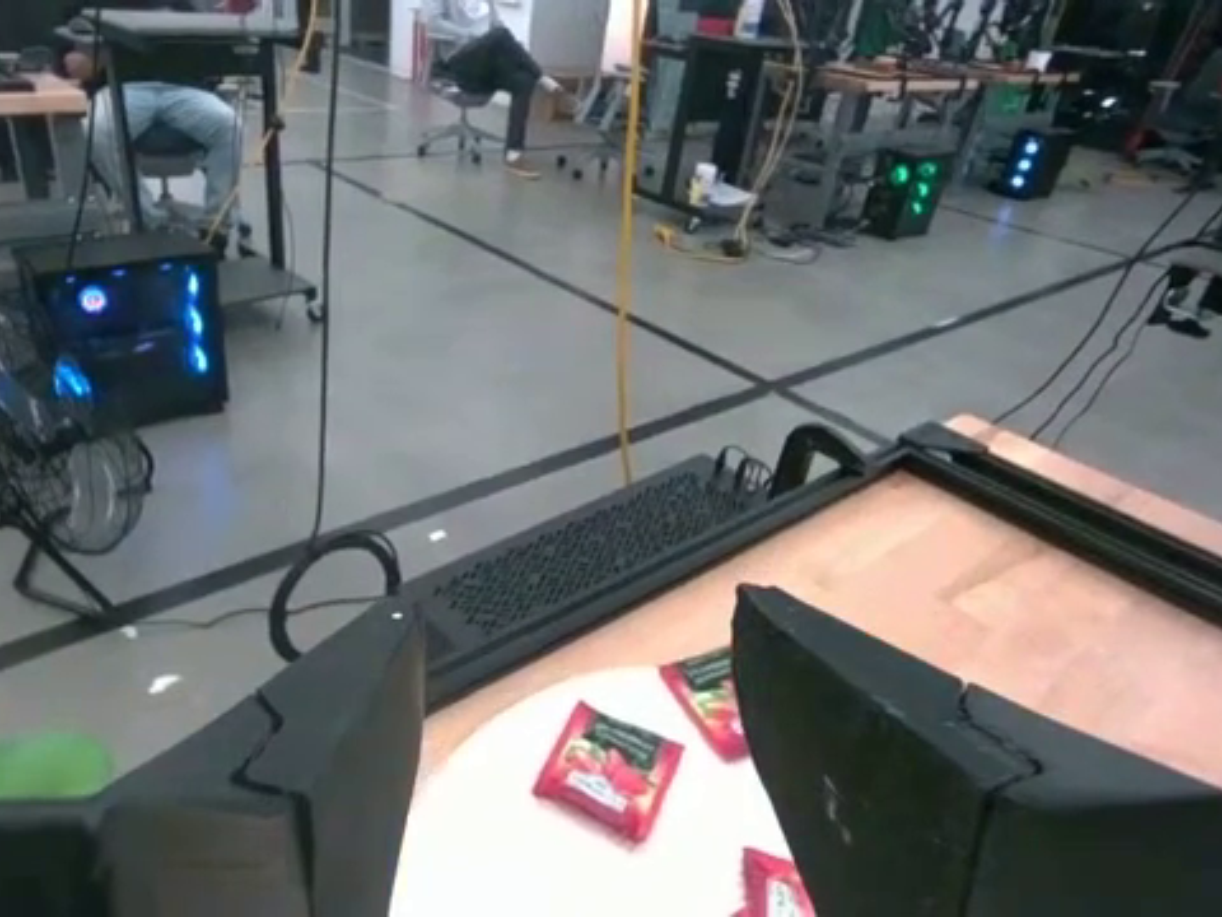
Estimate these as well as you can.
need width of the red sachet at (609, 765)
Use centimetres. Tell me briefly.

The width across the red sachet at (609, 765) works out to 6.2 cm.

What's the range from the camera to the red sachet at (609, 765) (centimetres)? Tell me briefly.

Looking through the camera, the red sachet at (609, 765) is about 44.2 cm away.

